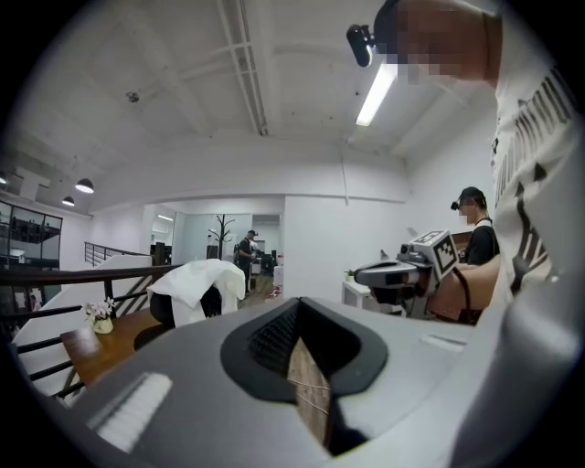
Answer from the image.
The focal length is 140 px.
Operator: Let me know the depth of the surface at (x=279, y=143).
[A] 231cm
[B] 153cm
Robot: [A] 231cm
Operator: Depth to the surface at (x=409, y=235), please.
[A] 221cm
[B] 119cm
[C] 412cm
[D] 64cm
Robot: [A] 221cm
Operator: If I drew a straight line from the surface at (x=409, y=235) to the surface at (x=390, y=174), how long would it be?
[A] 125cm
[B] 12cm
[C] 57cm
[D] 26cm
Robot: [A] 125cm
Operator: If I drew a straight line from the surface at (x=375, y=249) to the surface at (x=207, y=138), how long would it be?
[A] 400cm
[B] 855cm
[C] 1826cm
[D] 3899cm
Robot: [A] 400cm
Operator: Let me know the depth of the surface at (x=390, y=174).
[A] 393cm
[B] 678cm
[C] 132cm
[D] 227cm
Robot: [D] 227cm
